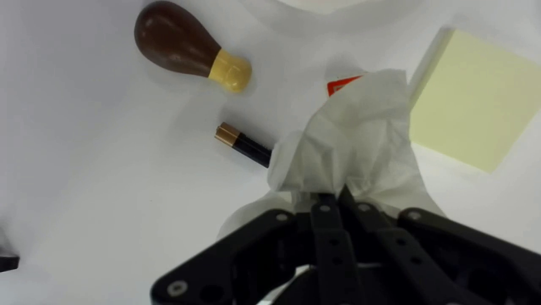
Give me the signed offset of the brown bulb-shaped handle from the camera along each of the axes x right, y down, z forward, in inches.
[-2.4, -3.0, 8.1]
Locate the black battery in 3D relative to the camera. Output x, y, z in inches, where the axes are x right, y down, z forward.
[-0.7, -0.3, 9.2]
